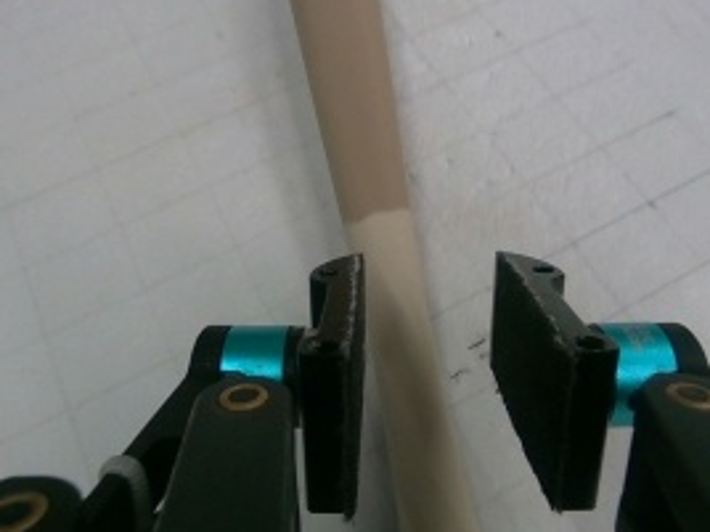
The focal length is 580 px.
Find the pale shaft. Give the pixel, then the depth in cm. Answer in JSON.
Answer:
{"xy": [393, 313], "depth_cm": 10.9}

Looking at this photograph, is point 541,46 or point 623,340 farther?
point 541,46

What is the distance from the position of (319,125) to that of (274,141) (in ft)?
0.042

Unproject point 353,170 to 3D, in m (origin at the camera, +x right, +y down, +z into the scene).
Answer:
(0.000, -0.023, 0.142)

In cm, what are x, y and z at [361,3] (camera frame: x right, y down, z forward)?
(0.2, -7.3, 16.2)

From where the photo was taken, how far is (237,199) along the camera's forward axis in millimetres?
147

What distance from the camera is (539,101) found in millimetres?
156

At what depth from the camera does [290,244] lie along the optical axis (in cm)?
14.1

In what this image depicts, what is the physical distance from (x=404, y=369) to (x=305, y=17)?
11.0 cm

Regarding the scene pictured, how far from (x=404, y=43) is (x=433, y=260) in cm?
7.1

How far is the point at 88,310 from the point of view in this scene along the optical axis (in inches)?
5.34

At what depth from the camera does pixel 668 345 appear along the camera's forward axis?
77mm

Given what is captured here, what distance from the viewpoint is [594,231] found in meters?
0.138

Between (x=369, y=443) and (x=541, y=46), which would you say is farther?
(x=541, y=46)

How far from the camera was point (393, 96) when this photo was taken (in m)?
0.156

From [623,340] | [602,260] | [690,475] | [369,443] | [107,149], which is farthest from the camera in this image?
[107,149]

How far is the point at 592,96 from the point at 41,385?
15.5 cm

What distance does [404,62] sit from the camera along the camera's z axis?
0.542ft
